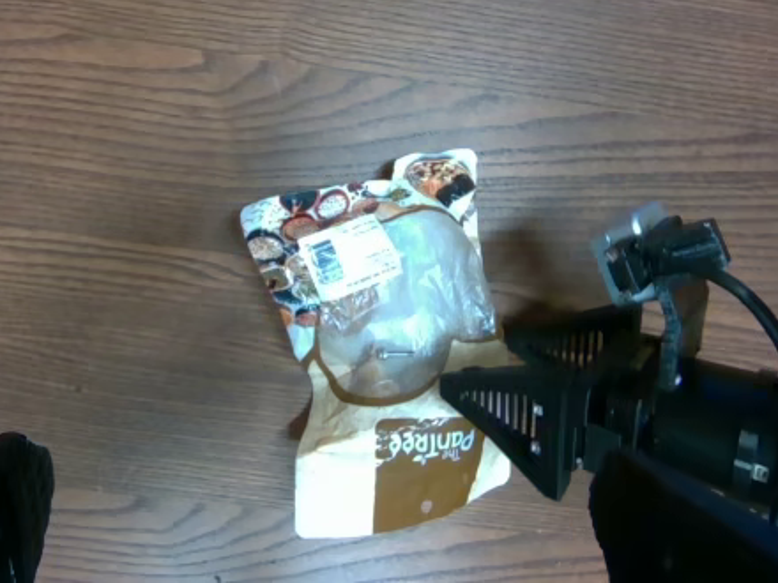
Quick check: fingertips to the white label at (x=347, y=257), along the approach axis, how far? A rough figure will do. About 22 centimetres.
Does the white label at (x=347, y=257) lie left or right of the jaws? Easy: right.
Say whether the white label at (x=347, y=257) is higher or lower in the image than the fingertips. The white label at (x=347, y=257) is higher in the image.
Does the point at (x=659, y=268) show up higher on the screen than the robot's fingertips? Yes.
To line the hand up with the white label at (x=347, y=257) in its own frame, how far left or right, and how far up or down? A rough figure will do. Move the gripper 2 centimetres right and 6 centimetres down.
